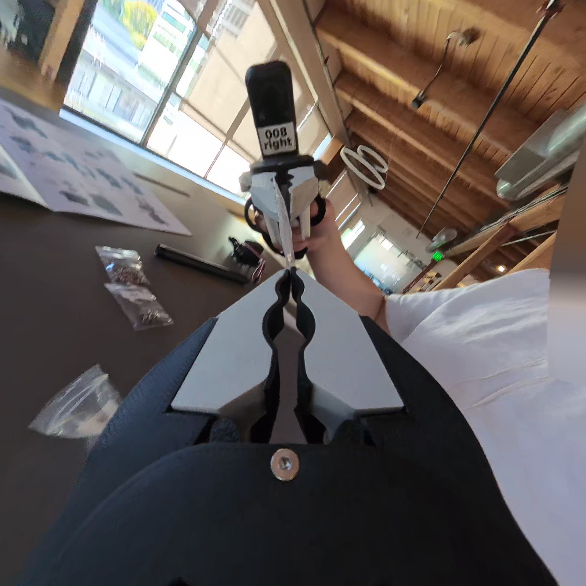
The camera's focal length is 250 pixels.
the depth at point [524, 390] in meters? Reply in plain English. Point [524, 390] appears at a camera distance of 0.21 metres.
the depth at point [271, 9] in meters? Reply in plain English. Point [271, 9] appears at a camera distance of 3.22 metres.
the depth at point [232, 61] in meters? Reply in plain English. Point [232, 61] appears at a camera distance of 3.46 metres.
the depth at point [518, 181] in meters? Reply in plain English. Point [518, 181] appears at a camera distance of 2.55 metres.
the depth at point [250, 24] in meters? Reply in plain English. Point [250, 24] appears at a camera distance of 3.28 metres.
